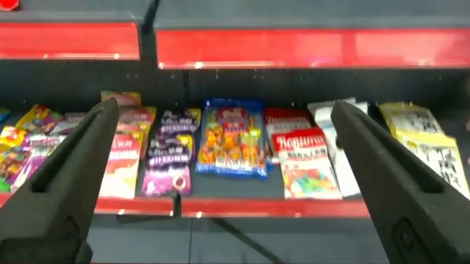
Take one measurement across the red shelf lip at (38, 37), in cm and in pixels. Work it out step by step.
True span ≈ 4.1 cm
Edges: (38, 23), (38, 59)
Span in the image = 59 - 23 = 36 px
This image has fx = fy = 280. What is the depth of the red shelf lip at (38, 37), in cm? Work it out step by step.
Depth = focal length * true span / span in the image = 280 * 4.1 / 36 = 31.9 cm
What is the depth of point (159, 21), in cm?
29.8
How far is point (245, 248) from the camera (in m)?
0.903
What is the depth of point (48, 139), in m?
0.685
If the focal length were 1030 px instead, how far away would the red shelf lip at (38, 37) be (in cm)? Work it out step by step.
Depth = focal length * true span / span in the image = 1030 * 4.1 / 36 = 117.3 cm
